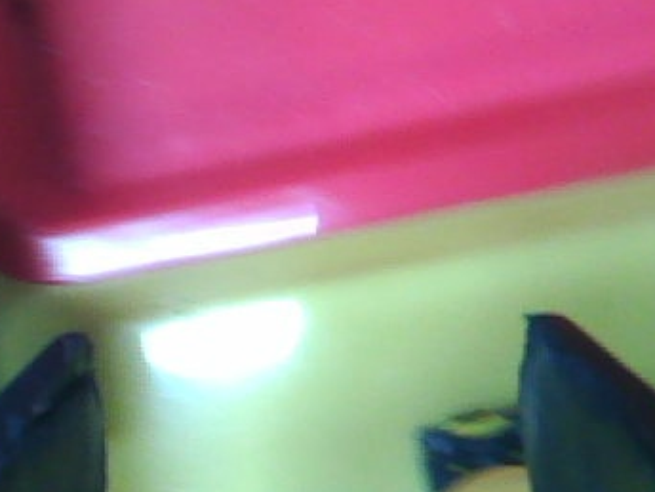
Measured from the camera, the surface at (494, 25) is 25 centimeters away.
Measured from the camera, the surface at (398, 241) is 25 centimeters away.
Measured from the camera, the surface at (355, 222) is 22 centimeters away.
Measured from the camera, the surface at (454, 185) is 22 centimeters away.
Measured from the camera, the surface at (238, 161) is 26 centimeters away.
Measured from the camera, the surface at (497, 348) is 25 centimeters away.
